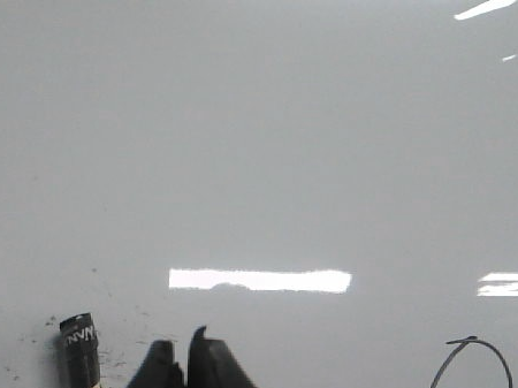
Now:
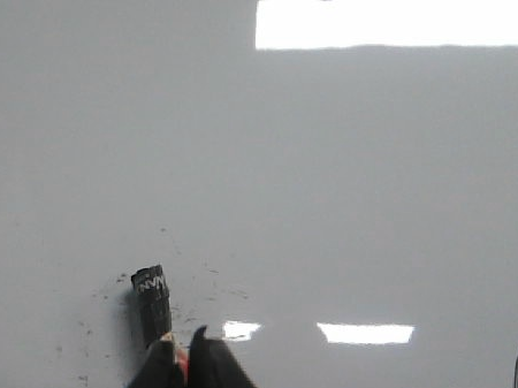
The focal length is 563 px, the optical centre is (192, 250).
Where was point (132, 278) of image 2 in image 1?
[61, 325]
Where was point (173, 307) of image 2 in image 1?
[102, 352]
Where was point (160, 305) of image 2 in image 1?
[88, 358]
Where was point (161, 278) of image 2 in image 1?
[90, 328]
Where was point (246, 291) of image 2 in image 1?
[177, 335]
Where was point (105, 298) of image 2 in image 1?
[33, 343]
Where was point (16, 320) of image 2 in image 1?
out of view
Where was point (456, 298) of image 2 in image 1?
[375, 342]
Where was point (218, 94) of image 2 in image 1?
[153, 130]
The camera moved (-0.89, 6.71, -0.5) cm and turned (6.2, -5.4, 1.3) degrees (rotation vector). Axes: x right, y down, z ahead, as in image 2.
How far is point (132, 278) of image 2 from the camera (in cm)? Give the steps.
Same point in image 1: (61, 325)
Lens distortion: small
Without the rotation = (61, 325) rotated by (-6.2, 5.4, -1.3) degrees = (116, 389)
Shift in y = 389 − 278 = 111 px
Pixels from centre = 389 − 250 = 139 px
Depth = (focal length × move down − pixels from centre × move ahead) / shift = (563 × 6.71 − 139 × (-0.5)) / 111 = (3777.73 − (-69.5)) / 111 = 3847.23 / 111 = 34.7 cm
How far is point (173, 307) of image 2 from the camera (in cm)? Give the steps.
Same point in image 1: (102, 352)
Lens distortion: small
Without the rotation = (102, 352) rotated by (-6.2, 5.4, -1.3) degrees = (157, 417)
Shift in y = 417 − 307 = 110 px
Pixels from centre = 417 − 250 = 167 px
Depth = (focal length × move down − pixels from centre × move ahead) / shift = (563 × 6.71 − 167 × (-0.5)) / 110 = (3777.73 − (-83.5)) / 110 = 3861.23 / 110 = 35.1 cm
